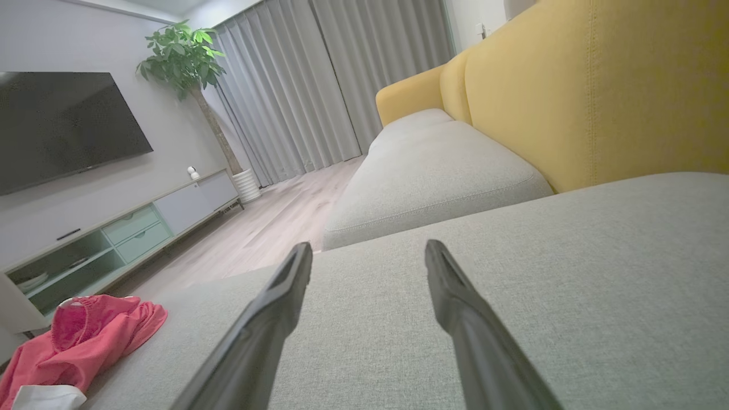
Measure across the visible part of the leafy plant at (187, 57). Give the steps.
Real size ≈ 77.5 cm
Opposite edges: (142, 76), (213, 47)
Size in pixels = √((213 - 142)² + (76 - 47)²) = 77 px
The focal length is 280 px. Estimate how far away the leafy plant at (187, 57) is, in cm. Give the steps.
Distance = focal length × real size / size in pixels = 280 × 77.5 / 77 = 281.8 cm
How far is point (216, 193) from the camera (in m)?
2.842
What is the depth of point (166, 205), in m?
2.270
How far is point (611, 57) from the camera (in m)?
0.419
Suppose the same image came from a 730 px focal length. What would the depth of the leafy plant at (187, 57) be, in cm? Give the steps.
Distance = focal length × real size / size in pixels = 730 × 77.5 / 77 = 734.7 cm
